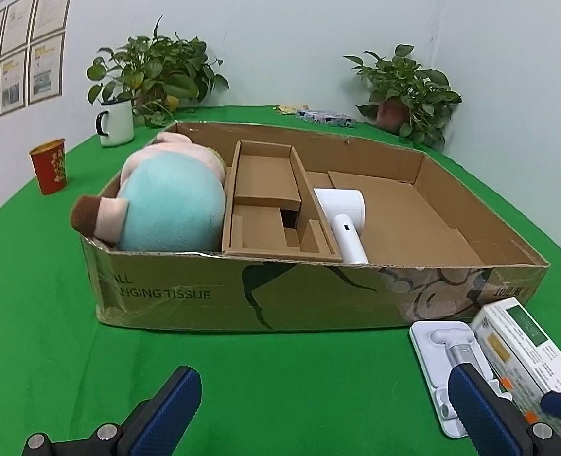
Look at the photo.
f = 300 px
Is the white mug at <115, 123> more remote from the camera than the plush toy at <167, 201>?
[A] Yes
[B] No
[A]
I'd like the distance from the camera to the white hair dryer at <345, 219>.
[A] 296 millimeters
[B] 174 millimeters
[A]
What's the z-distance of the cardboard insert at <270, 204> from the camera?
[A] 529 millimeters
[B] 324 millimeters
[B]
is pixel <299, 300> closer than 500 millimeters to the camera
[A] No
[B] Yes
[B]
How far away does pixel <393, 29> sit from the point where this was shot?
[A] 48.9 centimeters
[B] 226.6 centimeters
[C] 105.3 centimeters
[C]
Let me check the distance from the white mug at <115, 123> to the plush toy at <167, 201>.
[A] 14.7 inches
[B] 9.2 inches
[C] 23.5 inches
[C]
